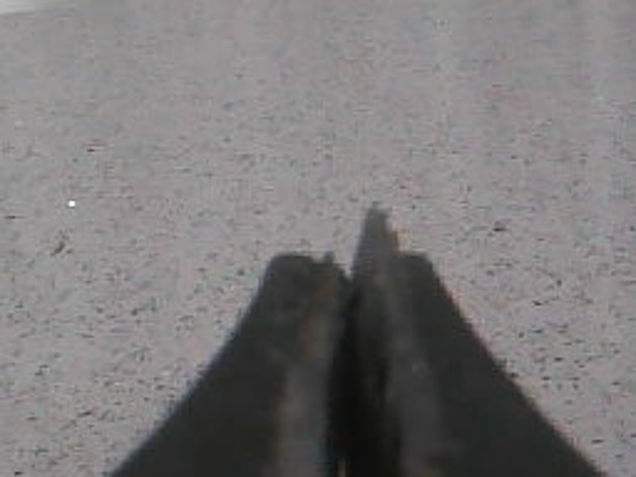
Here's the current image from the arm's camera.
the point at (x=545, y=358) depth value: 42.0 cm
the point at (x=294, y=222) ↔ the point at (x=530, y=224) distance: 9.8 cm
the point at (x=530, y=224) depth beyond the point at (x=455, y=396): 40.5 cm
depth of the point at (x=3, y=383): 43.8 cm
